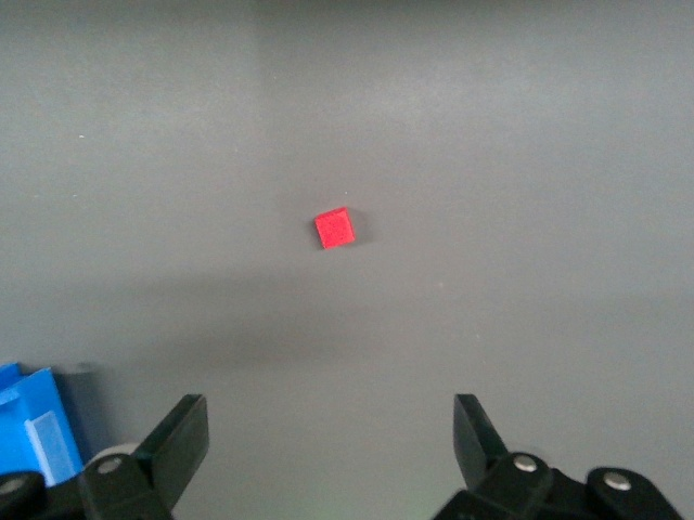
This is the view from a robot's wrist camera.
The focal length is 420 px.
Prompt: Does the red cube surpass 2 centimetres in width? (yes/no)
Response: yes

